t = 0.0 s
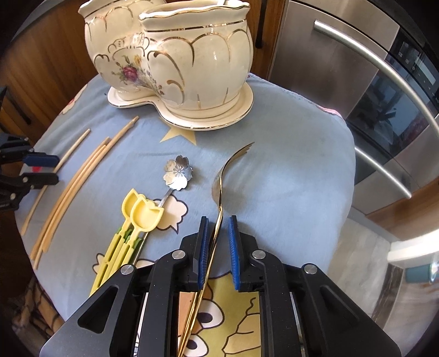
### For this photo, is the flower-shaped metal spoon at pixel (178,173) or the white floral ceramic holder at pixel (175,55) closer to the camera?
Of the flower-shaped metal spoon at pixel (178,173) and the white floral ceramic holder at pixel (175,55), the shallower in depth is the white floral ceramic holder.

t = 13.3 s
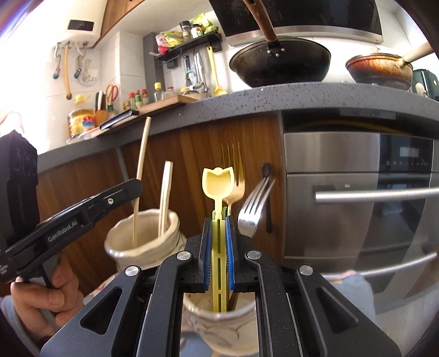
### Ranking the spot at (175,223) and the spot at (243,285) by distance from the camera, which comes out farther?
Between the spot at (175,223) and the spot at (243,285), the object deeper in the scene is the spot at (175,223).

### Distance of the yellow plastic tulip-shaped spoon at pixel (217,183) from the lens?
The estimated depth of the yellow plastic tulip-shaped spoon at pixel (217,183) from the camera is 14.2 centimeters.

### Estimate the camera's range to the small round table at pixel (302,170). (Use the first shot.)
The small round table at pixel (302,170) appears at a camera distance of 14.6 centimeters.

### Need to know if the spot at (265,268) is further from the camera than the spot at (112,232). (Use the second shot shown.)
No.

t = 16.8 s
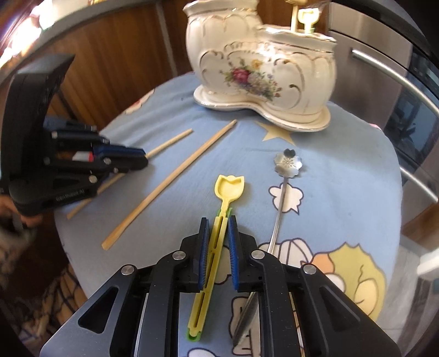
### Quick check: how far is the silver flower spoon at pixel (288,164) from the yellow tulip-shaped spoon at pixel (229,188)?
The Euclidean distance from the silver flower spoon at pixel (288,164) to the yellow tulip-shaped spoon at pixel (229,188) measures 6.1 centimeters.

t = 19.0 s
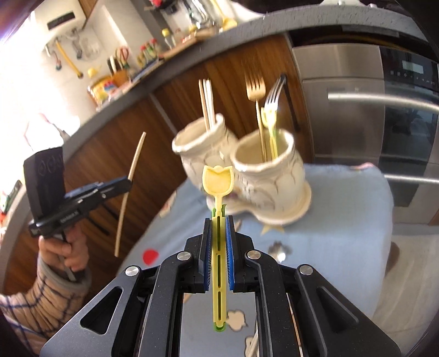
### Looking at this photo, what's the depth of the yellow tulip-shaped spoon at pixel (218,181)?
As far as I can tell, the yellow tulip-shaped spoon at pixel (218,181) is 13.4 centimeters from the camera.

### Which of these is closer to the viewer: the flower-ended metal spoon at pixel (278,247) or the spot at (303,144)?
In the depth comparison of the flower-ended metal spoon at pixel (278,247) and the spot at (303,144), the closer one is the flower-ended metal spoon at pixel (278,247).

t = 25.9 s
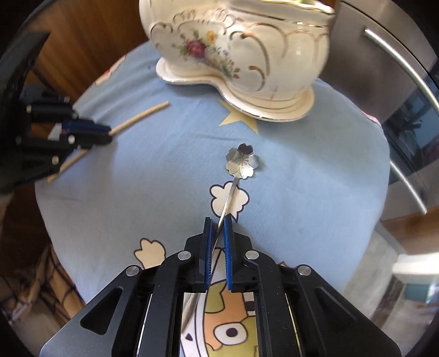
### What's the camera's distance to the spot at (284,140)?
In this image, the depth of the spot at (284,140) is roughly 14.7 centimeters.

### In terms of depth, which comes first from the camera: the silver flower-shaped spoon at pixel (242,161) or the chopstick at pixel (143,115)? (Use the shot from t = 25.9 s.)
Checking the silver flower-shaped spoon at pixel (242,161) against the chopstick at pixel (143,115), the one with less depth is the silver flower-shaped spoon.

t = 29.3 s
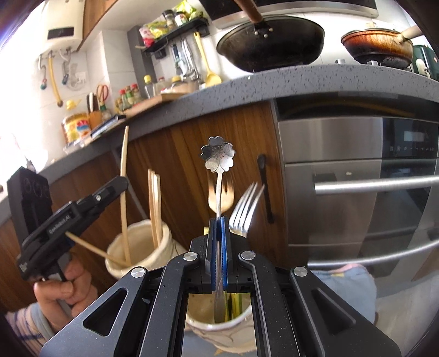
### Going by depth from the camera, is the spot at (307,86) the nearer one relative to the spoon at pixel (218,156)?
No.

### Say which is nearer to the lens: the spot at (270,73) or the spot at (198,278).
In the depth comparison of the spot at (270,73) and the spot at (198,278), the closer one is the spot at (198,278).

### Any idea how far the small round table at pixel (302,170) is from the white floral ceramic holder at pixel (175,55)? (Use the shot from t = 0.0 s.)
Measured in 3D, the distance from the small round table at pixel (302,170) to the white floral ceramic holder at pixel (175,55) is 14.1 centimeters.

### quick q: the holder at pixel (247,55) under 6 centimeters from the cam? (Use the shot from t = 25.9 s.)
No.

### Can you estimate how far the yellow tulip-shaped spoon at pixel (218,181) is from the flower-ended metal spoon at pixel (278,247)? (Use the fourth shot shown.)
The flower-ended metal spoon at pixel (278,247) and the yellow tulip-shaped spoon at pixel (218,181) are 14.8 centimeters apart.

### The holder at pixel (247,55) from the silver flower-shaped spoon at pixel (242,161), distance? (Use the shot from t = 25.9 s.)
The segment joining the holder at pixel (247,55) and the silver flower-shaped spoon at pixel (242,161) has a length of 8.1 centimeters.

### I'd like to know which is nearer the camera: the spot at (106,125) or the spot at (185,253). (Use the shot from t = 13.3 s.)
Depth-wise, of the spot at (106,125) and the spot at (185,253), the nearer is the spot at (185,253).

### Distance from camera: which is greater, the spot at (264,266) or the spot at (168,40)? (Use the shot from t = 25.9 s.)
As for the spot at (264,266) and the spot at (168,40), the farther away is the spot at (168,40).

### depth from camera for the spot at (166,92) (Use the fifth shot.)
The depth of the spot at (166,92) is 17.0 centimeters.

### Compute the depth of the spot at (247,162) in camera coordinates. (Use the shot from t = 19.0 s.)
The spot at (247,162) is at a depth of 22.7 centimeters.

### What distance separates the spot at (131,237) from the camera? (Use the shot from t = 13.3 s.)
Seen from the camera, the spot at (131,237) lies at a depth of 16.6 centimeters.

